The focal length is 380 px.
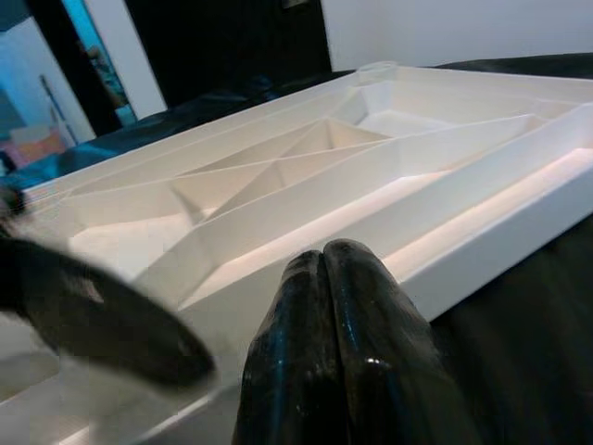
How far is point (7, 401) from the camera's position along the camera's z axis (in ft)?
0.342

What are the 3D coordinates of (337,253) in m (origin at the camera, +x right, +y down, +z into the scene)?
(0.009, 0.008, 0.081)

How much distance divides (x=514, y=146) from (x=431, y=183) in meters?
0.057

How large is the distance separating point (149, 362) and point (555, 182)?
0.623ft

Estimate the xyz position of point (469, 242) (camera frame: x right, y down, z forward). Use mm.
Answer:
(74, 11, 161)

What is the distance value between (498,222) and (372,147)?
0.267ft

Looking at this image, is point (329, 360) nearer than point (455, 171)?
Yes

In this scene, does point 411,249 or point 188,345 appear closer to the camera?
point 188,345

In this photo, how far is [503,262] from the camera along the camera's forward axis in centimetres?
17.9

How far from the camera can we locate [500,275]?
18.0 centimetres

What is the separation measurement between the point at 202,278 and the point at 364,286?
14.4 centimetres

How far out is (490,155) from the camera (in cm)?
18.2

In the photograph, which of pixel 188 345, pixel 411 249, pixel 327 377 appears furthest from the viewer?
pixel 411 249

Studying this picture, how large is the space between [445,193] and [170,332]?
13.2 cm

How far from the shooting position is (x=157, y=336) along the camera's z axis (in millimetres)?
88

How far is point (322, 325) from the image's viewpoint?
0.215 ft

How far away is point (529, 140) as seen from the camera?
187 millimetres

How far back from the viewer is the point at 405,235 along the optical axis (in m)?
0.167

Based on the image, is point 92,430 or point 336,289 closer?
point 336,289

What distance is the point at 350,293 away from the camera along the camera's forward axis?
0.066 meters

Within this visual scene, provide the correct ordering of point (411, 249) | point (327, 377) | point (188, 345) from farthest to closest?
point (411, 249)
point (188, 345)
point (327, 377)

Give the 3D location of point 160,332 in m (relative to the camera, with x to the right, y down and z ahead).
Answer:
(-0.033, 0.028, 0.090)
